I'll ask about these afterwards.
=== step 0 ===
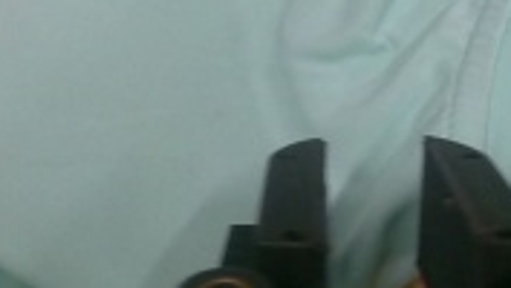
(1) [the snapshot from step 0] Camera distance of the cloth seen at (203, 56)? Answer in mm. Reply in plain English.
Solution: Looking through the camera, the cloth seen at (203, 56) is about 145 millimeters away.
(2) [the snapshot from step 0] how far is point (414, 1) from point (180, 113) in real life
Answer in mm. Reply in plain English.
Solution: Point (414, 1) lies at a distance from point (180, 113) of about 63 millimeters.
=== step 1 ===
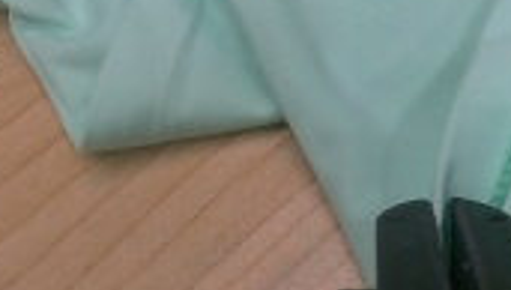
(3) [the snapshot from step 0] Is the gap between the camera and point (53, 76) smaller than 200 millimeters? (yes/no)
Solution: yes
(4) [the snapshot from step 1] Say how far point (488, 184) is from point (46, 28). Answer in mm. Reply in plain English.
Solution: distance from point (488, 184) to point (46, 28) is roughly 99 millimeters
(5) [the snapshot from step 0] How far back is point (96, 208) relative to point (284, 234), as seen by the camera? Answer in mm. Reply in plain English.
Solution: The difference in camera distance, point (96, 208) minus point (284, 234), is 39 millimeters.
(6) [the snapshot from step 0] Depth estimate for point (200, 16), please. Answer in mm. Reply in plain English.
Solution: The image puts point (200, 16) at a depth of 154 millimeters.
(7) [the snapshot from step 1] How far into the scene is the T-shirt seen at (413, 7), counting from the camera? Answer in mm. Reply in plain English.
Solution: From where the picture was taken, the T-shirt seen at (413, 7) is about 131 millimeters away.
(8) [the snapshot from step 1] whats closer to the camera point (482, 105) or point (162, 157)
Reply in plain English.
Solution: Comparing point (482, 105) with point (162, 157), the nearer to the camera is point (482, 105).
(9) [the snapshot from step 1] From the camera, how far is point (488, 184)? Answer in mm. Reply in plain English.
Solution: The image puts point (488, 184) at a depth of 103 millimeters.
